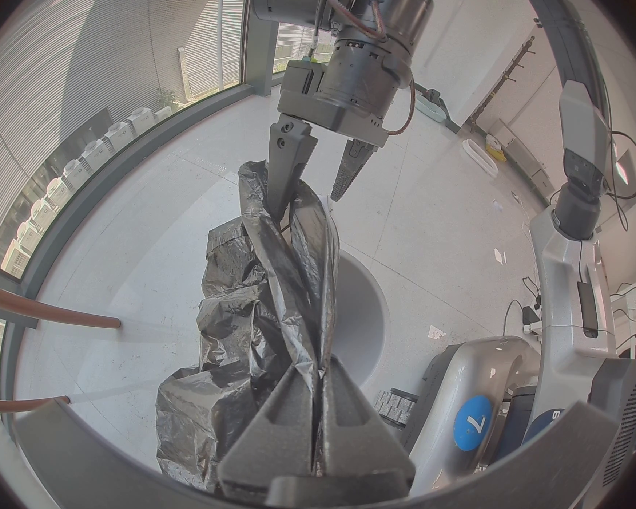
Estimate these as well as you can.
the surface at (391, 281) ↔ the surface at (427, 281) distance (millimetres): 154
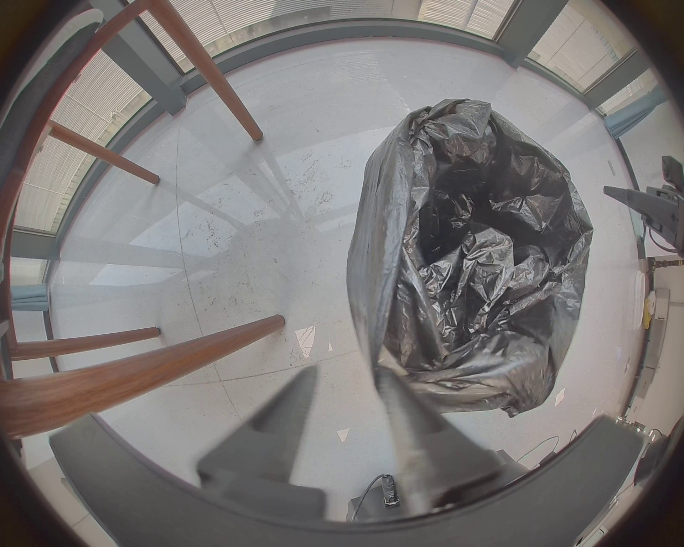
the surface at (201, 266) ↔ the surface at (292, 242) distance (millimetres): 223
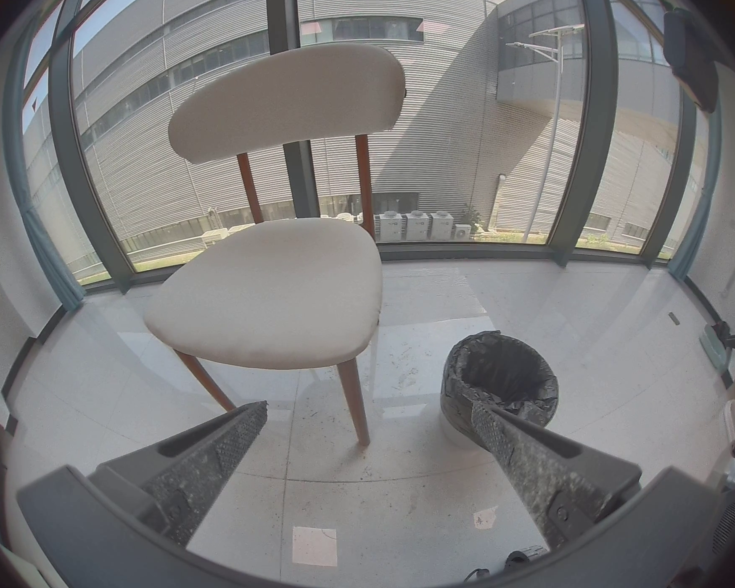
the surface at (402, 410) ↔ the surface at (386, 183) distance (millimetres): 907
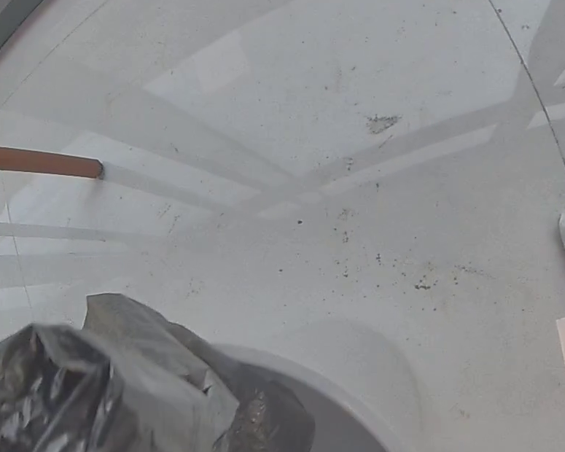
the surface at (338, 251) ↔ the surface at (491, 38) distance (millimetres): 278
